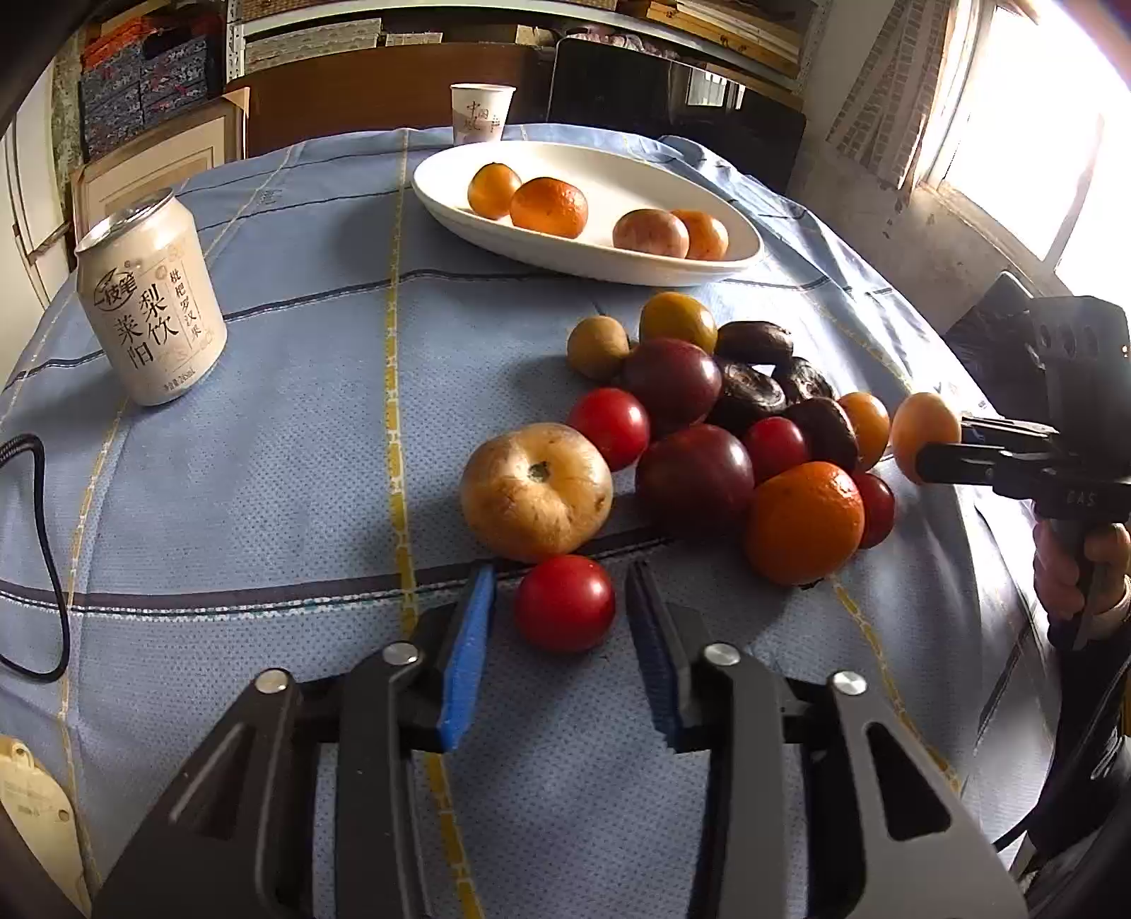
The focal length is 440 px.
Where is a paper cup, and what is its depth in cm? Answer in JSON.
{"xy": [481, 107], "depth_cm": 34.1}
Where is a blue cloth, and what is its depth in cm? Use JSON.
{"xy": [221, 531], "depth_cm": 11.7}
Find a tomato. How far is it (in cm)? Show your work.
Location: (567, 601)
Edge pixels: (514, 603), (614, 603)
Apparent size = 614 - 514 = 100 px
Physical size ≈ 2.6 cm
Distance from the camera = focal length × physical size / apparent size = 440 × 2.6 / 100 = 11.4 cm
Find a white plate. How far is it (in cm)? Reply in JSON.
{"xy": [614, 183], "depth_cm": 34.2}
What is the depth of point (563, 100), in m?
0.89
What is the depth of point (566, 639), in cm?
10.5
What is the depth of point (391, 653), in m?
0.07
